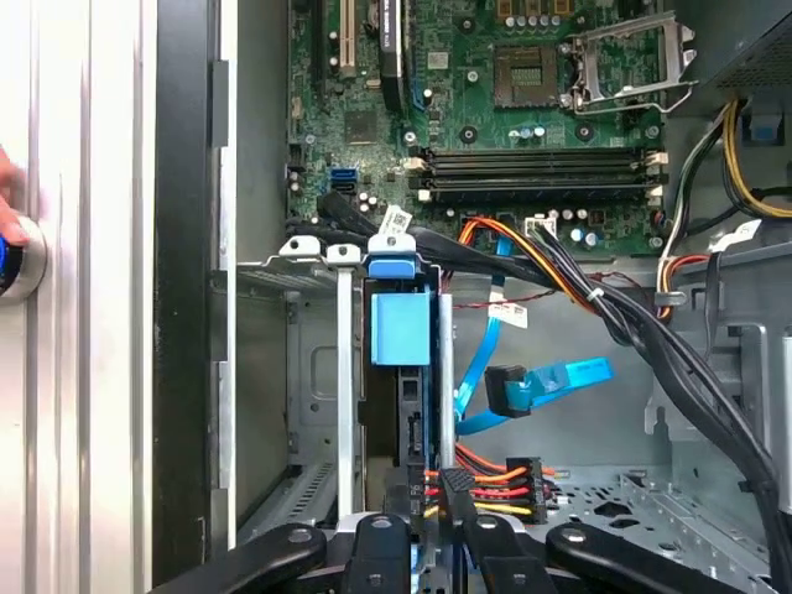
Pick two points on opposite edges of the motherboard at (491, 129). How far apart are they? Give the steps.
Physical span ~ 24.2 cm
Edge pixels: (290, 129), (661, 129)
Span in pixels = 661 - 290 = 371 px
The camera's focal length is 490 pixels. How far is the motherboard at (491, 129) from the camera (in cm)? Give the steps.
Depth = focal length * physical span / span in pixels = 490 * 24.2 / 371 = 32.0 cm
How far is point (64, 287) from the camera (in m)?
0.35
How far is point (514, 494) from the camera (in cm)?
18.3
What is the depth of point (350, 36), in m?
0.31
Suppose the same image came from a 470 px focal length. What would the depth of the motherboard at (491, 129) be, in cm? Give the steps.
Depth = focal length * physical span / span in pixels = 470 * 24.2 / 371 = 30.7 cm
